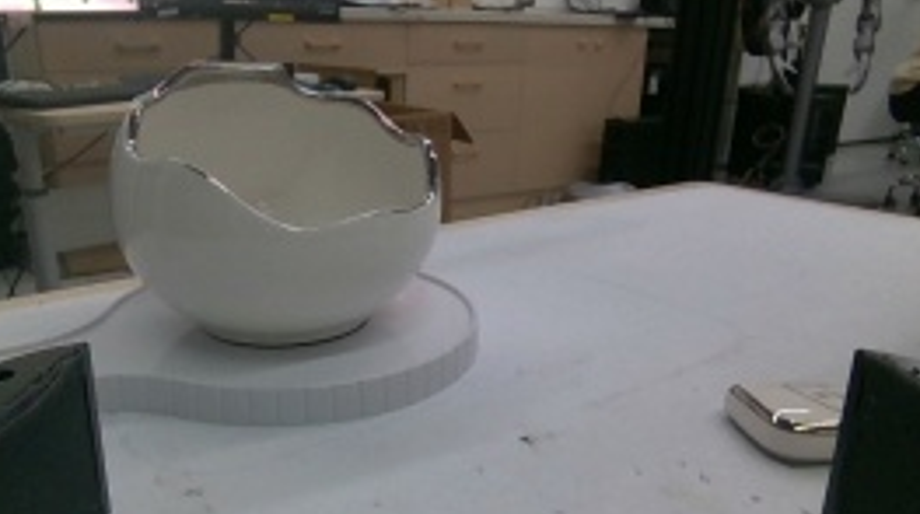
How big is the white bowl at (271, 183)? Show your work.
Actual size ≈ 12.0 cm
Edges: (116, 148), (414, 270)
Size in the image = √((414 − 116)² + (270 − 148)²) = 322 px
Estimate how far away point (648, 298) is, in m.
0.410
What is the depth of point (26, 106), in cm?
134.0
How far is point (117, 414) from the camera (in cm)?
28.3
